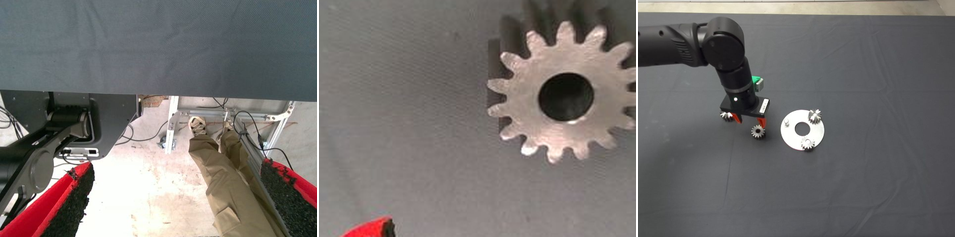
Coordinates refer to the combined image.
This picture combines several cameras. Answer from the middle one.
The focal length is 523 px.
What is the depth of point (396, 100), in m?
0.170
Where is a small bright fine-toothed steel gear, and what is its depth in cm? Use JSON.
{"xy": [565, 92], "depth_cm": 14.9}
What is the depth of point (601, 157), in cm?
18.7
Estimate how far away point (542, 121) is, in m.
0.147
